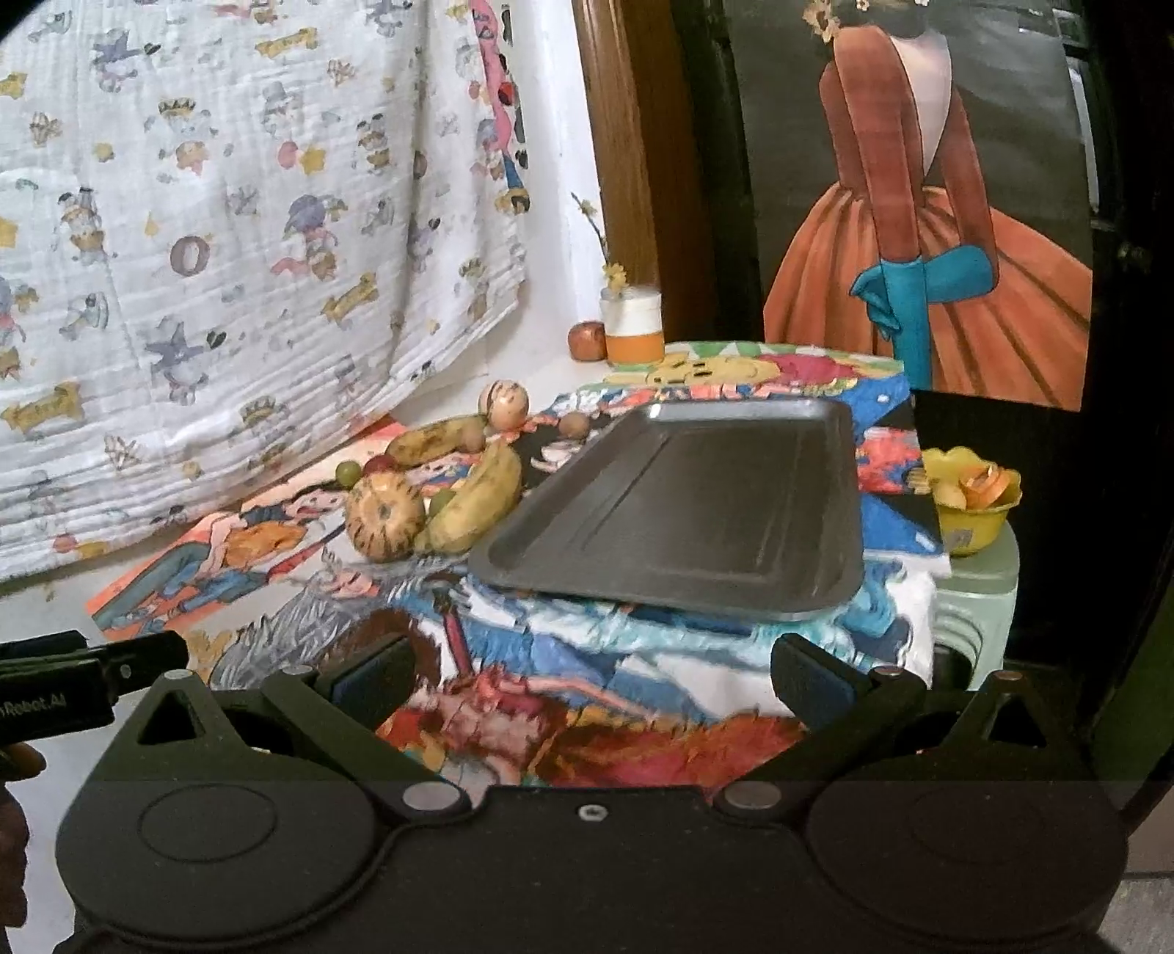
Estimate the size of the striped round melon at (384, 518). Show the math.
Real span ≈ 5.4 cm
Endpoints: (377, 473), (392, 561)
Span in pixels = √((392 - 377)² + (561 - 473)²) = 89 px
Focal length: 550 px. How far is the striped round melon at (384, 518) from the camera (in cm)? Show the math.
Distance = focal length · real span / span in pixels = 550 · 5.4 / 89 = 33.4 cm
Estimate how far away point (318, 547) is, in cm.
35.5
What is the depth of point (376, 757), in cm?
6.2
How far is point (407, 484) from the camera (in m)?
0.32
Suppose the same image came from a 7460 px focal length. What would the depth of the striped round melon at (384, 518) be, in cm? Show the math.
Distance = focal length · real span / span in pixels = 7460 · 5.4 / 89 = 452.6 cm
